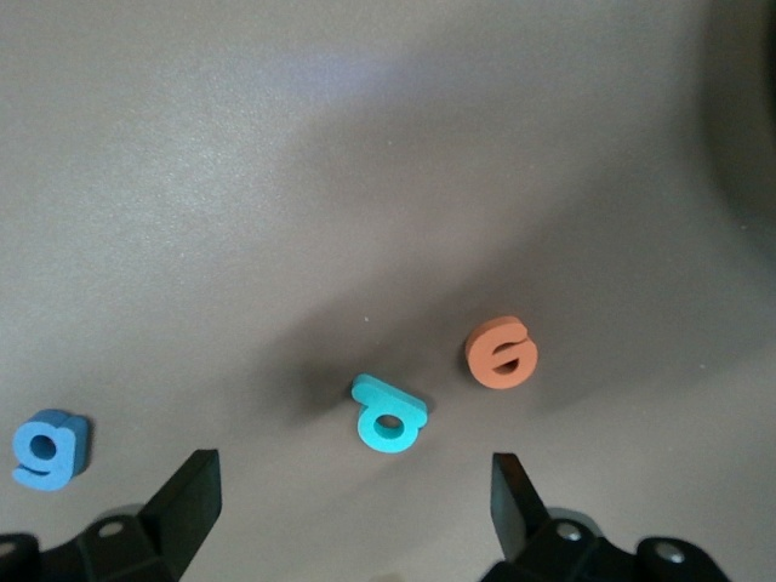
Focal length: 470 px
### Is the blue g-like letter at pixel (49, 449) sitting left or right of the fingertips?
Relative to my fingers, the blue g-like letter at pixel (49, 449) is on my left.

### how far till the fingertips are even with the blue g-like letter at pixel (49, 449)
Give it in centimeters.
Counting only the direction the gripper points, the blue g-like letter at pixel (49, 449) is ahead of the jaw tips by 2.5 cm.

